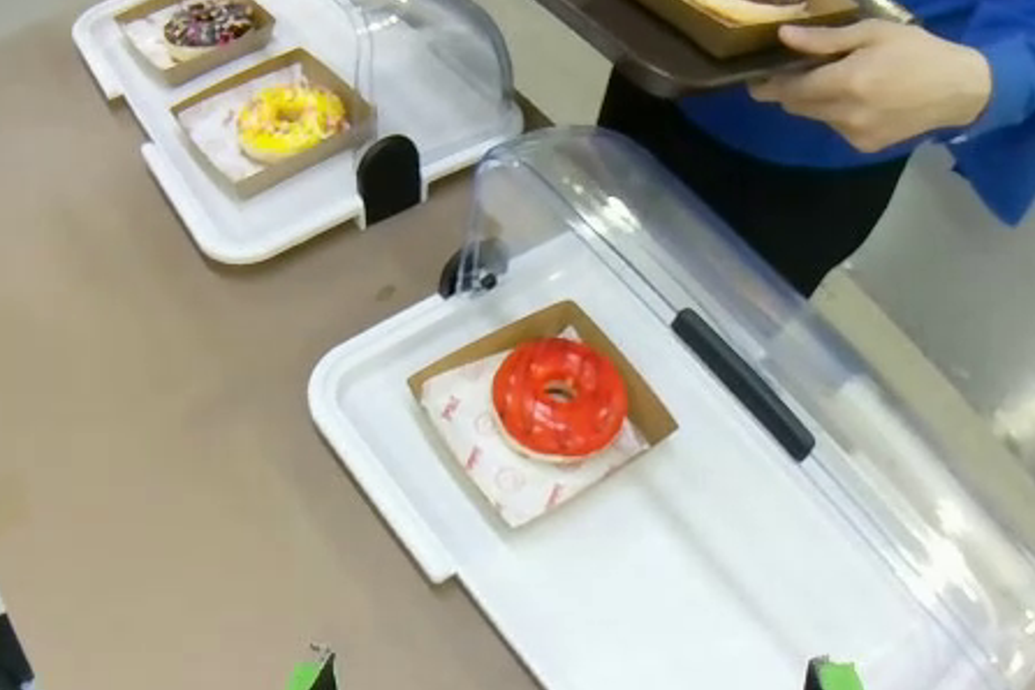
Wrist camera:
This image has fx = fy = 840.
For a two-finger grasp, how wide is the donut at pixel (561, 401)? I'd estimate 9.0 centimeters.
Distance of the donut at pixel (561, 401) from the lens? Depth: 56.4 centimeters.
